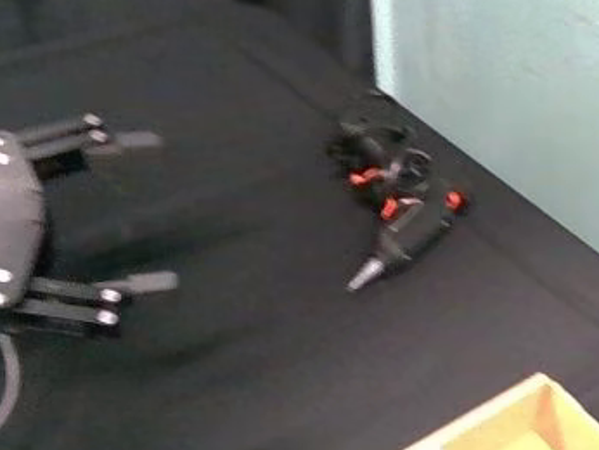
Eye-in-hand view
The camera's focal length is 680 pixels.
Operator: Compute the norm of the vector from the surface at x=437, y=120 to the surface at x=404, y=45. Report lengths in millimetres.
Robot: Somewhere around 122 mm.
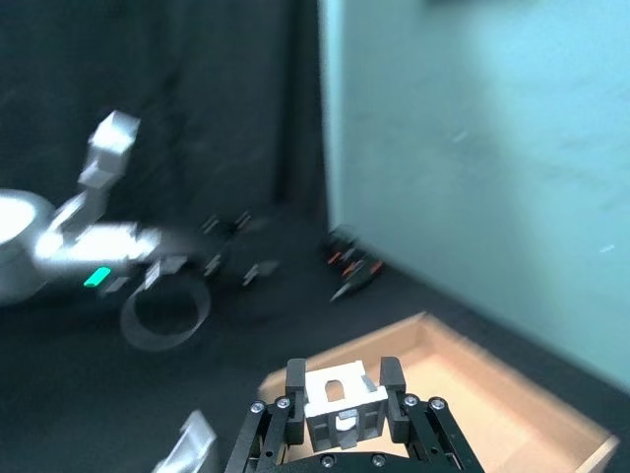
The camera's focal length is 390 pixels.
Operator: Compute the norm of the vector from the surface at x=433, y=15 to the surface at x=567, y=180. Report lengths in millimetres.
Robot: Somewhere around 434 mm.
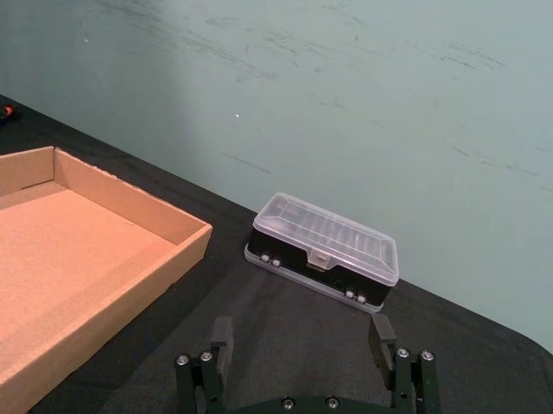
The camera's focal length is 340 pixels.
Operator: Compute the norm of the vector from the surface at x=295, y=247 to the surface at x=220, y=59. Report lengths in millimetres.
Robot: Somewhere around 489 mm.
